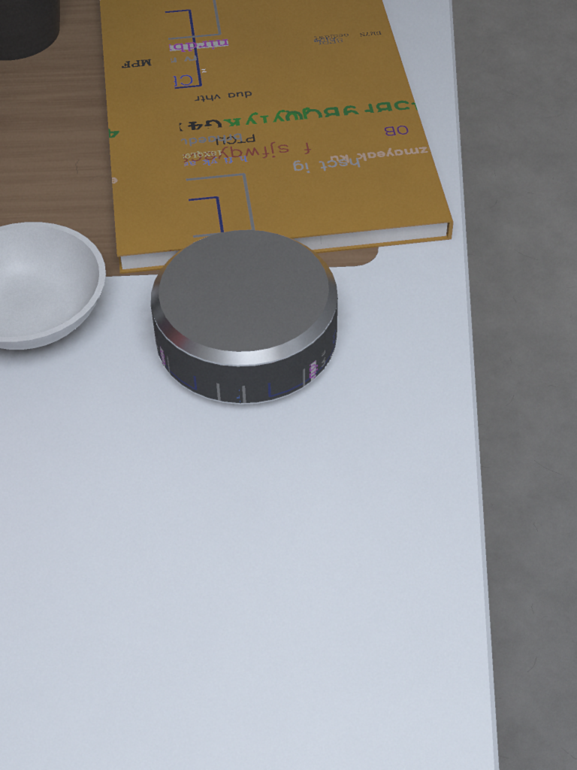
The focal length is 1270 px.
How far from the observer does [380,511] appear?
53.8 cm

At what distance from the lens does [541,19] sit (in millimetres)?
1901

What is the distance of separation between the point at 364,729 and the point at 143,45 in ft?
1.408

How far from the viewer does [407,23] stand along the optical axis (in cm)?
76.6

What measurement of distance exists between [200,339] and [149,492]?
0.070m

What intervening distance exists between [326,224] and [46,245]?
0.453ft

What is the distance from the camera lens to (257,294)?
0.573 meters

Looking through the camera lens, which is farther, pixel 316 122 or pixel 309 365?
pixel 316 122

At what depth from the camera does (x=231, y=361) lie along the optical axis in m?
0.551

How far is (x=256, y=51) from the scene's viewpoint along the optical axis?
2.388ft

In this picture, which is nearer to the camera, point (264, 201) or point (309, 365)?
point (309, 365)

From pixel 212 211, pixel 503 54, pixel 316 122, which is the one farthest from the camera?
pixel 503 54

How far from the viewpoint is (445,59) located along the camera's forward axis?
2.436ft

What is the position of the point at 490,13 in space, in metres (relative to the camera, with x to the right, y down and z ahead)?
(0.303, -0.557, 1.912)

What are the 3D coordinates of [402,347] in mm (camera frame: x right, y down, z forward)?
(53, -17, 598)

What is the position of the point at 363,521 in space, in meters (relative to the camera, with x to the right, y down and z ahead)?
(0.031, 0.057, 0.535)

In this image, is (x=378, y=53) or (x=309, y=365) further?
(x=378, y=53)

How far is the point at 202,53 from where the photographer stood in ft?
2.387

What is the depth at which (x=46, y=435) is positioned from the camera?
22.31 inches

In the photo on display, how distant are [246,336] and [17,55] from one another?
0.291 m

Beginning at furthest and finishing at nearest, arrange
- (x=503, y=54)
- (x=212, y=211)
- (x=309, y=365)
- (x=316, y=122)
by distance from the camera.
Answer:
(x=503, y=54) → (x=316, y=122) → (x=212, y=211) → (x=309, y=365)

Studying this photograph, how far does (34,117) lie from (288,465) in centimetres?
28.1

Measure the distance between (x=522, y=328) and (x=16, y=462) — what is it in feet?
3.359
